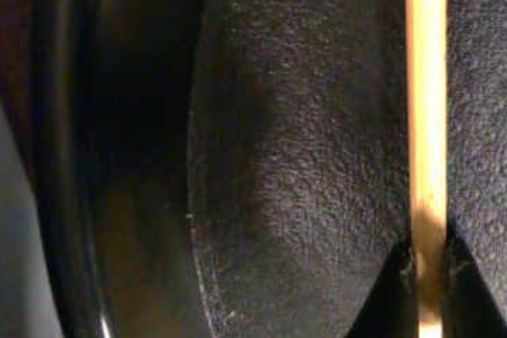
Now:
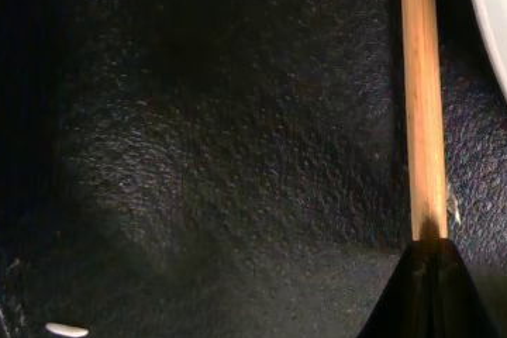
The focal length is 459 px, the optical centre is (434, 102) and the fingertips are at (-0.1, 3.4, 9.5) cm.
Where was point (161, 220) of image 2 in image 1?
[328, 248]
